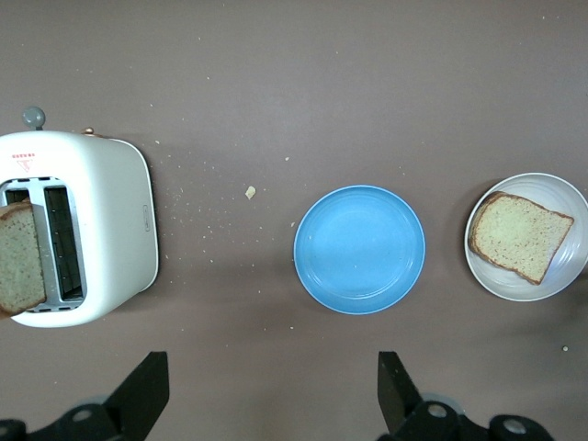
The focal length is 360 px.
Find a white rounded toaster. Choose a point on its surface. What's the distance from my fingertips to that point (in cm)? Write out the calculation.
Where the fingertips would meet: pixel (274, 359), depth ≈ 16.4 cm
White rounded toaster: pixel (86, 184), depth ≈ 38.4 cm
Ahead = object depth - fingertip depth = 38.4 - 16.4 = 22.0 cm
Right of the fingertips ≈ -21.8 cm
Down from the fingertips ≈ -10.6 cm
Distance = √(ahead² + right² + down²) = √(22.0² + (-21.8)² + (-10.6)²) = 32.7 cm
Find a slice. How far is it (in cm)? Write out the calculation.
Pixel: (517, 234)
Opposite edges: (476, 212), (556, 252)
Size in the image = √((556 - 476)² + (252 - 212)²) = 89 px
Physical size ≈ 14.1 cm
Depth = focal length · physical size / size in the image = 360 · 14.1 / 89 = 57.0 cm
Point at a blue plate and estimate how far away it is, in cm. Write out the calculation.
Pixel: (360, 238)
Opposite edges: (294, 249), (424, 249)
Size in the image = 424 - 294 = 130 px
Physical size ≈ 19.8 cm
Depth = focal length · physical size / size in the image = 360 · 19.8 / 130 = 54.8 cm
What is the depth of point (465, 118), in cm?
53.6
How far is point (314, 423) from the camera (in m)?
0.596
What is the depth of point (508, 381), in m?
0.591
